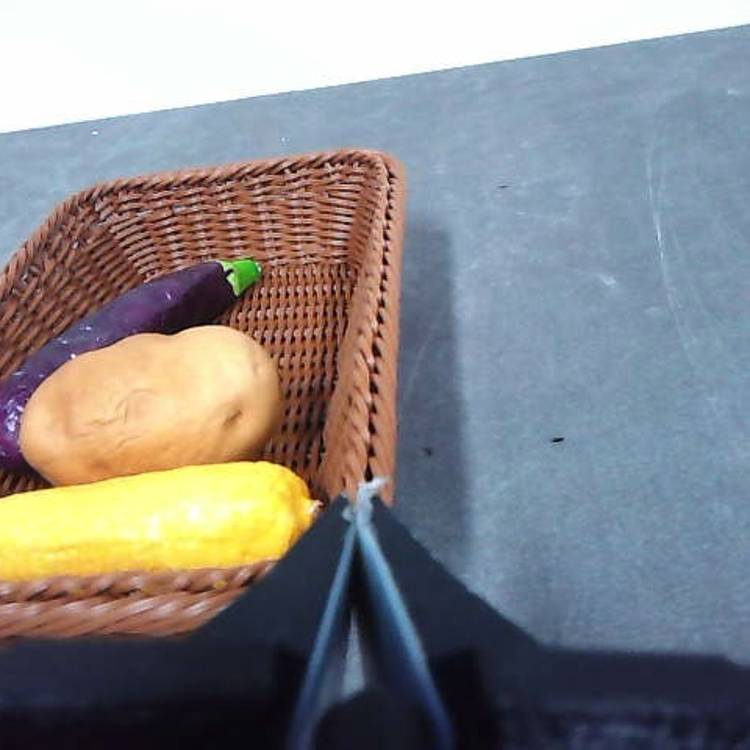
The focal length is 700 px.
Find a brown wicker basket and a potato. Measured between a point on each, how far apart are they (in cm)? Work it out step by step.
Brown wicker basket: pixel (316, 217), depth ≈ 40.0 cm
Potato: pixel (153, 402), depth ≈ 24.0 cm
Offset across the image ≈ 10.8 cm
Depth offset = 40.0 - 24.0 = 16.0 cm
Total distance = √(offset across the image² + depth offset²) = √(10.8² + 16.0²) = 19.3 cm
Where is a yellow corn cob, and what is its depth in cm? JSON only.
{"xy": [219, 514], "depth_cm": 21.5}
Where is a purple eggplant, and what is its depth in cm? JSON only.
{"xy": [188, 297], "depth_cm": 33.9}
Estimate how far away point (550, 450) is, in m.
0.28
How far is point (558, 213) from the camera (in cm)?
43.2
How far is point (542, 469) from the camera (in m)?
0.28
